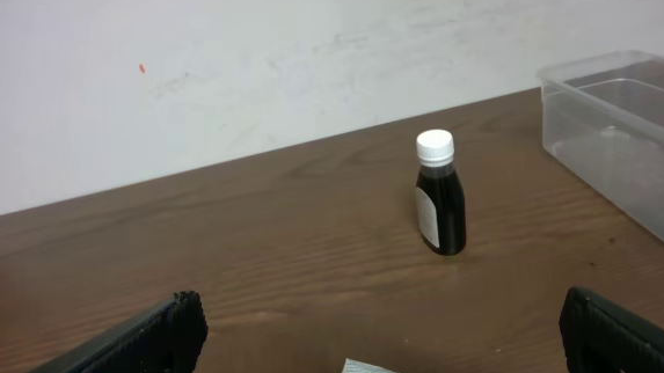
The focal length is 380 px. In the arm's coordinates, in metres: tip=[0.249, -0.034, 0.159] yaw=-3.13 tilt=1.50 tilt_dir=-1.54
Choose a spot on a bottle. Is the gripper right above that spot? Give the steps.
Bottle: at (438, 191)
Going straight down, the gripper lands: below the image
Offset right in the image: about 0.039 m
Offset up in the image: about 0.200 m
Image right, in the arm's axes = (cos(yaw), sin(yaw)) = (cos(-3.13), sin(-3.13)) = (-1.000, -0.012)
Image up, in the arm's axes = (-sin(yaw), cos(yaw)) = (0.012, -1.000)
Move = offset right * image right + offset up * image up = 0.039 * (-1.000, -0.012) + 0.200 * (0.012, -1.000) = (-0.037, -0.200) m
Target = tip + move = (0.249, -0.034) + (-0.037, -0.200) = (0.212, -0.234) m
Distance to move = sqrt((-0.037)^2 + (-0.200)^2) = 0.203 m
Lined up (within 0.02 m)? 0.203 >= 0.02, so no
